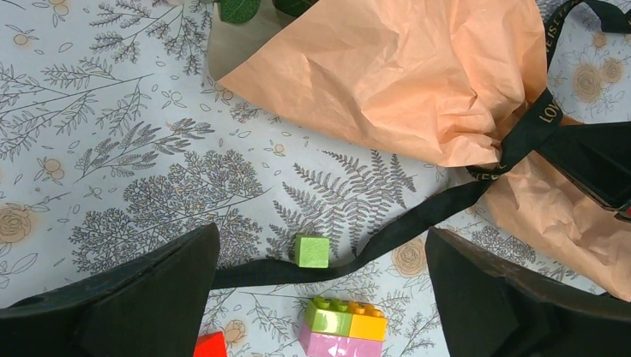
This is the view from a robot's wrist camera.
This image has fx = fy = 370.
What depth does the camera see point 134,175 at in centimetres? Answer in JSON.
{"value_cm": 29.8}
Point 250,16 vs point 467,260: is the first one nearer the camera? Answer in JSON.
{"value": false}
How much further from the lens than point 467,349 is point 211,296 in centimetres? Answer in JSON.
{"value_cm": 20.2}
